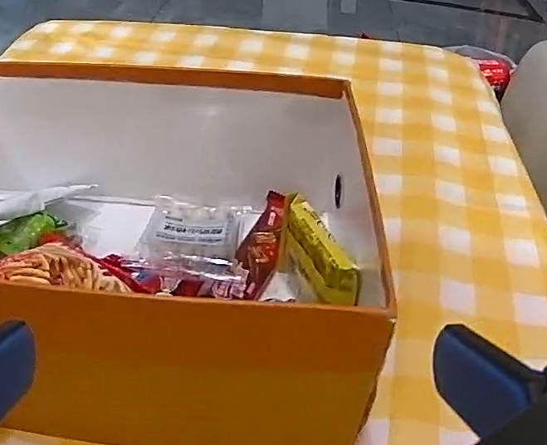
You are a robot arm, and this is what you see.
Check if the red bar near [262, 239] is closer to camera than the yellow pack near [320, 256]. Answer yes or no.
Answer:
no
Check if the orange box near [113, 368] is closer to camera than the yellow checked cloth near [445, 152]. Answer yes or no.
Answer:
yes
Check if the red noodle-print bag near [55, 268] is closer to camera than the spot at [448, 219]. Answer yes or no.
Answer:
yes
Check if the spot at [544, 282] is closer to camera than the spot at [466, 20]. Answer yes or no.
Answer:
yes
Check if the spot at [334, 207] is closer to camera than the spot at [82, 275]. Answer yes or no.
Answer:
no
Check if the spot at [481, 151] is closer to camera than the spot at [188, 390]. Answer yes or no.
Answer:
no
